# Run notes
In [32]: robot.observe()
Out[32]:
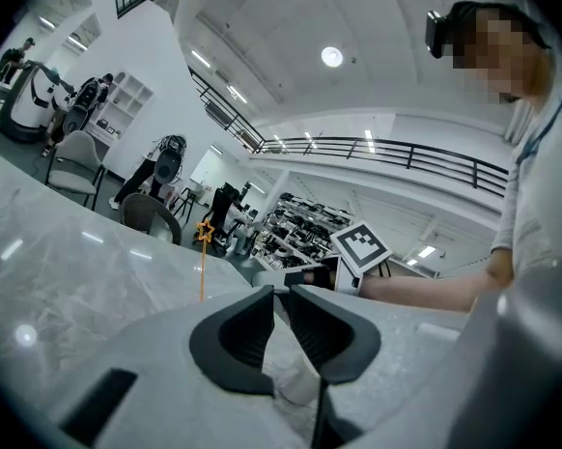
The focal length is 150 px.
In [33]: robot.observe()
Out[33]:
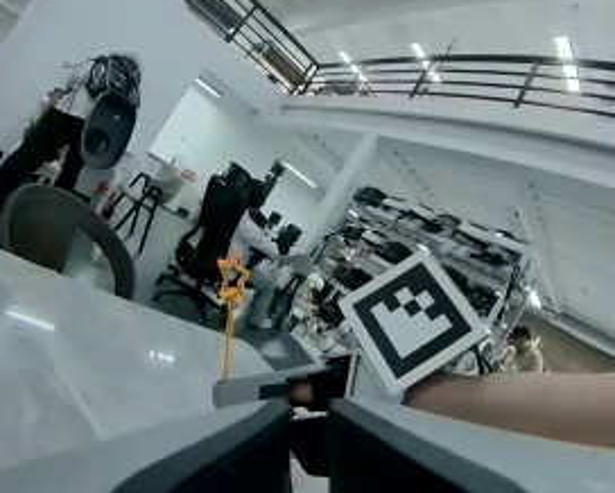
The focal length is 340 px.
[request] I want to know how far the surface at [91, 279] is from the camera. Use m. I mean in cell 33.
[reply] Close to 2.06 metres.
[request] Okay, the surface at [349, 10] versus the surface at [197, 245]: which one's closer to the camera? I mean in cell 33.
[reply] That would be the surface at [197, 245].
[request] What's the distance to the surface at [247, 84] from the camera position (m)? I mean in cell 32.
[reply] About 5.00 metres.
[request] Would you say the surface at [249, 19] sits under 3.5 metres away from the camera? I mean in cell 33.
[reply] no
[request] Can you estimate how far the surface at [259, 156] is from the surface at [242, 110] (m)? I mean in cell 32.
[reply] I'd say 4.52 metres.
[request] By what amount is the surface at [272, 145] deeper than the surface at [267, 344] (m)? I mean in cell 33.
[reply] My estimate is 3.89 metres.
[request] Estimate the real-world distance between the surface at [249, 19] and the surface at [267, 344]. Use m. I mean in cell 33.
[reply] Just about 5.09 metres.
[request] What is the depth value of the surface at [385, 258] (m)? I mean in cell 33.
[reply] Estimated at 3.19 metres.
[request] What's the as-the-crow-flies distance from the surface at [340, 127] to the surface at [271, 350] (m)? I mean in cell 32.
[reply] It's about 6.75 metres.
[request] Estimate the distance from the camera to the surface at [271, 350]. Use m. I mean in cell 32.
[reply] Roughly 0.31 metres.
